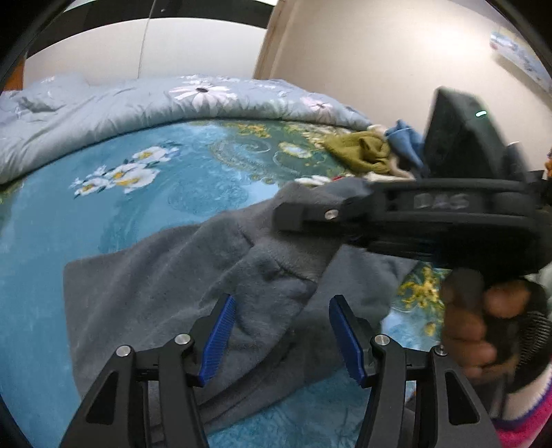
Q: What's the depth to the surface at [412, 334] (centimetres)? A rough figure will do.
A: About 22 centimetres from the camera.
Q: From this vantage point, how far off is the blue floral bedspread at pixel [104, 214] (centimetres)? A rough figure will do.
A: Roughly 23 centimetres.
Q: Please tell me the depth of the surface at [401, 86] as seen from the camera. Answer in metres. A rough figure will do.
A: I'd estimate 1.46 metres.
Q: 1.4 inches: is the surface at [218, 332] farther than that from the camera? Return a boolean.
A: true
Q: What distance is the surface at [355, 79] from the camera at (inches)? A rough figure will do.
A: The camera is 72 inches from the surface at [355, 79].
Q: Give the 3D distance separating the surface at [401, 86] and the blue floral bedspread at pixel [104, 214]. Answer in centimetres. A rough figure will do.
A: 250 centimetres
